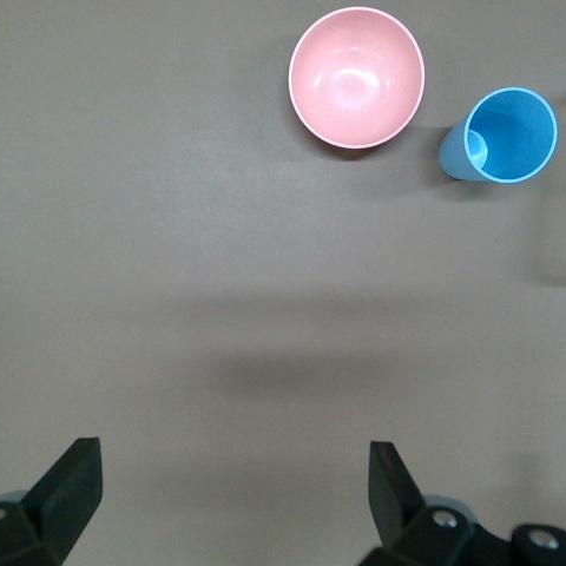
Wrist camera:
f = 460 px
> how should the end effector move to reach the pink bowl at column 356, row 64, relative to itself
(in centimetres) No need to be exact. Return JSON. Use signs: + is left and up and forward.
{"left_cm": -11, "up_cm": 26, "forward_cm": 35}
